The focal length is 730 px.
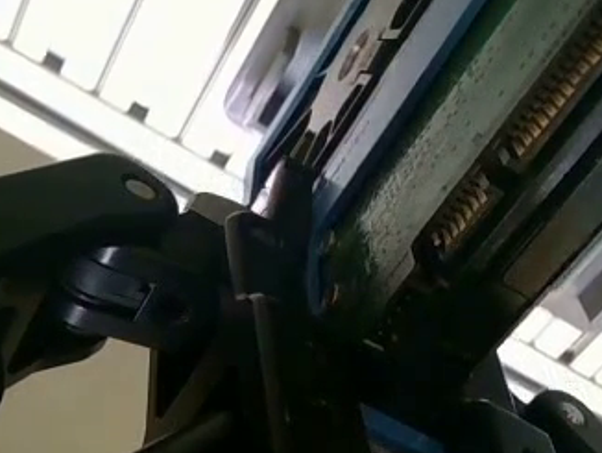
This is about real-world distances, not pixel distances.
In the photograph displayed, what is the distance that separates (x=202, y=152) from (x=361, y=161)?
0.707 feet

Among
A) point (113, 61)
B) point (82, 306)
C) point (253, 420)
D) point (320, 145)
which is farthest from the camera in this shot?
point (113, 61)

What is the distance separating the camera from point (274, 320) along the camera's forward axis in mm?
97

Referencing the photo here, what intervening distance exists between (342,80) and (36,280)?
3.51 inches

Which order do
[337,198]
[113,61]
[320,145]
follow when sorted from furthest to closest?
[113,61] → [320,145] → [337,198]

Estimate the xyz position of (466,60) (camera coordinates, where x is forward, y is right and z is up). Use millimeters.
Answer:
(110, 25, 25)

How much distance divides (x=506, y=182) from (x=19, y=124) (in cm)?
28.4

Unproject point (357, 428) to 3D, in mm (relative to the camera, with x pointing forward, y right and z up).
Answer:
(86, 7, -24)

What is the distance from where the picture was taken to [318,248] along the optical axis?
0.127 m

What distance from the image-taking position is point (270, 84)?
309mm

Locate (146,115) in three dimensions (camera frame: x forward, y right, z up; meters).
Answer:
(0.327, -0.068, 0.049)

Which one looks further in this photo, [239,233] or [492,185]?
[239,233]

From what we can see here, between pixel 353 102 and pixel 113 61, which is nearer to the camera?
pixel 353 102

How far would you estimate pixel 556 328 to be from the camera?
1.157 feet

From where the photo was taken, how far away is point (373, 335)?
10.7 cm

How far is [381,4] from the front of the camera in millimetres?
159

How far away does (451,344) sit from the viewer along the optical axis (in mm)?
107

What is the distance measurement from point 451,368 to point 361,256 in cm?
2.2

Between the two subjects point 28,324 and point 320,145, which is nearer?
point 28,324

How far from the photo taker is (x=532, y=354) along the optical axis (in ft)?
1.182

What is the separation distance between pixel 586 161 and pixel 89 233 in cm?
6.6

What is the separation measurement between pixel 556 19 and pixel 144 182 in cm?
6.4

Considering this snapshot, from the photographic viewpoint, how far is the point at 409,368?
0.355ft
